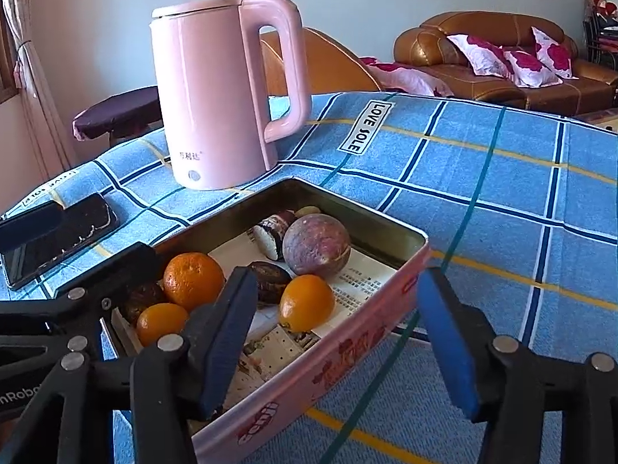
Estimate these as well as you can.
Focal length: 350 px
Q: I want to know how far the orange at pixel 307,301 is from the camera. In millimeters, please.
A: About 208 mm.
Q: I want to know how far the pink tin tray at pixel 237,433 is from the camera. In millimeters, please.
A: About 128 mm.
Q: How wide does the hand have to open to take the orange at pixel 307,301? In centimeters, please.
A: It's about 3.4 cm across.
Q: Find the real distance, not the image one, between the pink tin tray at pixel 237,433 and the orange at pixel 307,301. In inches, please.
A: Just about 3.7 in.
